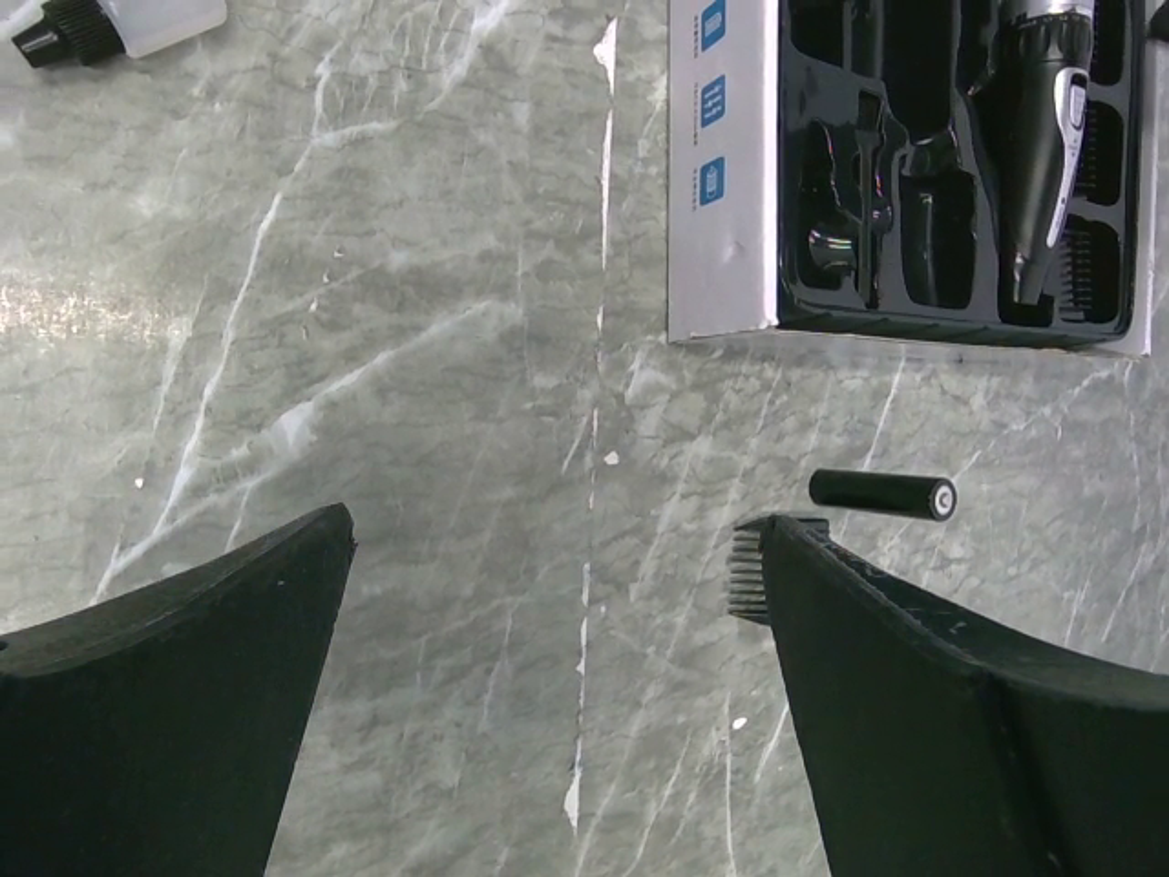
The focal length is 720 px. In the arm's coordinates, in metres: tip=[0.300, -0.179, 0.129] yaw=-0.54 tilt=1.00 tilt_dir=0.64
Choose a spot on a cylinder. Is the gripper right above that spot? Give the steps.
Cylinder: pixel (883, 494)
Where the gripper would land: (398, 493)
Offset right in the picture ≈ 0.198 m
Offset up in the picture ≈ -0.001 m
Picture right, in the arm's axes = (cos(yaw), sin(yaw)) = (cos(-0.54), sin(-0.54)) = (0.858, -0.514)
Picture up, in the arm's axes = (-sin(yaw), cos(yaw)) = (0.514, 0.858)
Move = offset right · picture right + offset up · picture up = 0.198 · (0.858, -0.514) + (-0.001) · (0.514, 0.858) = (0.169, -0.103) m
Target = tip + move = (0.300, -0.179) + (0.169, -0.103) = (0.469, -0.282) m
Distance to move = √(0.169² + (-0.103)²) = 0.198 m
Lined up (within 0.02 m)? 0.198 ≥ 0.02, so no
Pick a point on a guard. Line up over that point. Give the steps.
Guard: pixel (744, 567)
Where the gripper would land: (398, 493)
Offset right in the picture ≈ 0.158 m
Offset up in the picture ≈ -0.037 m
Picture right, in the arm's axes = (cos(yaw), sin(yaw)) = (cos(-0.54), sin(-0.54)) = (0.858, -0.514)
Picture up, in the arm's axes = (-sin(yaw), cos(yaw)) = (0.514, 0.858)
Move = offset right · picture right + offset up · picture up = 0.158 · (0.858, -0.514) + (-0.037) · (0.514, 0.858) = (0.117, -0.113) m
Target = tip + move = (0.300, -0.179) + (0.117, -0.113) = (0.417, -0.292) m
Distance to move = √(0.117² + (-0.113)²) = 0.163 m
Lined up before the move (within 0.02 m)? 0.163 ≥ 0.02, so no
